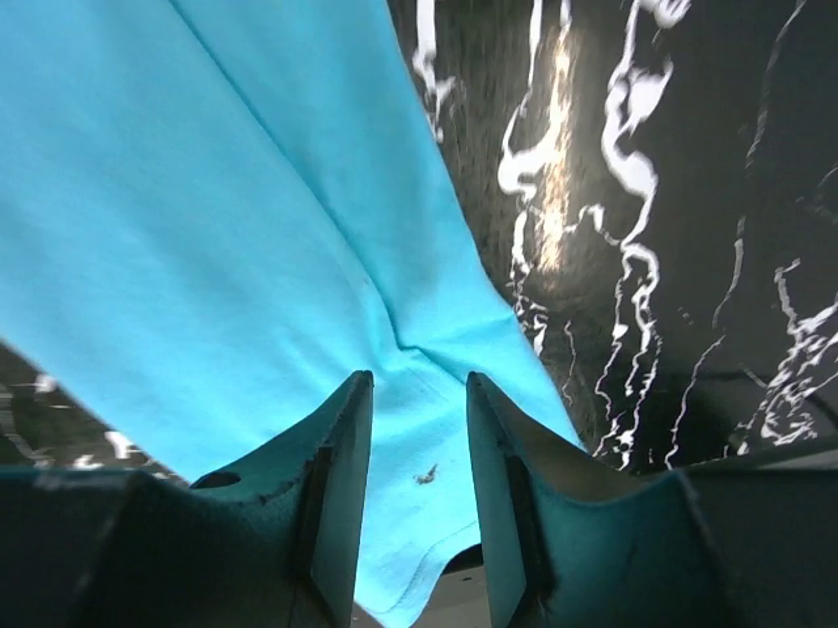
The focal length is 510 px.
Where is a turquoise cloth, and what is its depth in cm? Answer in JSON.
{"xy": [237, 232], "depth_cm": 16.4}
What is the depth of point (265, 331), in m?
0.18
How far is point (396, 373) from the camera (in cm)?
20.4
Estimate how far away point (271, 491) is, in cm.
6.8
